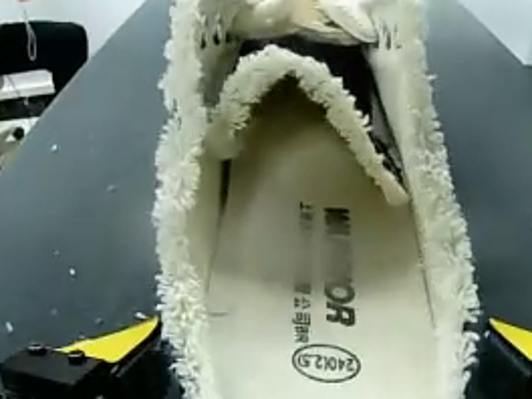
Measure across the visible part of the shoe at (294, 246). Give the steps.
True span ≈ 7.3 cm
Edges: (157, 254), (465, 237)
Apparent span = √((465 − 157)² + (254 − 237)²) = 308 px
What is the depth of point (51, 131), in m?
0.232
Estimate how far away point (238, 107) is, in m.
0.120
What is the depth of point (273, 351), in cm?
10.4
